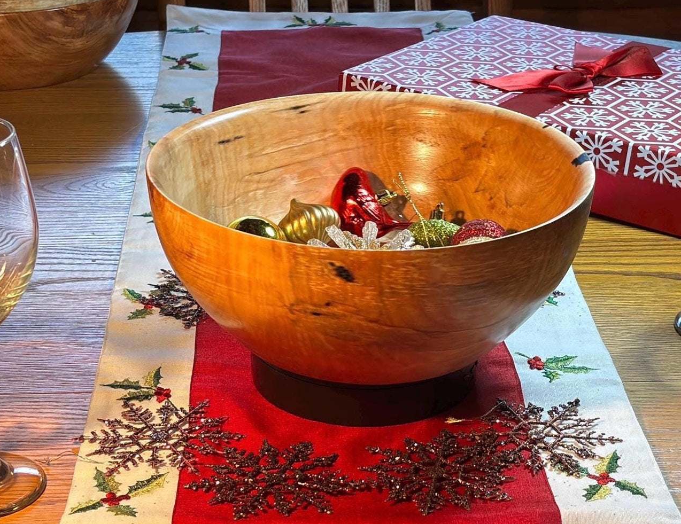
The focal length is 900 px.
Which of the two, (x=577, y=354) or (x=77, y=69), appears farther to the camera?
(x=77, y=69)

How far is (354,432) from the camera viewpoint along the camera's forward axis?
57 centimetres

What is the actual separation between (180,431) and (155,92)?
0.72 meters

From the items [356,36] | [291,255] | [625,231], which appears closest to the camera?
[291,255]

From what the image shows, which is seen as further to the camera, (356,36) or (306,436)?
(356,36)

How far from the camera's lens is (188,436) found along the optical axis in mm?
565

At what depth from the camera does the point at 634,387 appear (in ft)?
2.08

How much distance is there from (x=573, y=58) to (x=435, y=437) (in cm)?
68

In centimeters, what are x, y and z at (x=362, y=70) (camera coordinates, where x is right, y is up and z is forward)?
(3, 22, 104)

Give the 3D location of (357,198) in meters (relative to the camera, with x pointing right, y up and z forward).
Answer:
(0.01, 0.05, 0.71)

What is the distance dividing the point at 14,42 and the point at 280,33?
426mm

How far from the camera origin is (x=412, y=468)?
0.53m

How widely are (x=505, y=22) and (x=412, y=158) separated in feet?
2.00

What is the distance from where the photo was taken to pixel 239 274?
19.4 inches

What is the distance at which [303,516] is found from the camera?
501 mm

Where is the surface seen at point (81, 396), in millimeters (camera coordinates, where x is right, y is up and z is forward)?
(-176, -91, 613)

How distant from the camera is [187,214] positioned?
51 cm

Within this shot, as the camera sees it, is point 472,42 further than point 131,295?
Yes

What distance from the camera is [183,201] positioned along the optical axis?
0.64m

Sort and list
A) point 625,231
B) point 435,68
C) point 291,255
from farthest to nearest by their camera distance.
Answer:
point 435,68 > point 625,231 > point 291,255

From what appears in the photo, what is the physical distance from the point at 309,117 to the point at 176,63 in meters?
0.62

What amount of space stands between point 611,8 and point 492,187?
2041mm

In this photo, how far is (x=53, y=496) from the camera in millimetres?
524
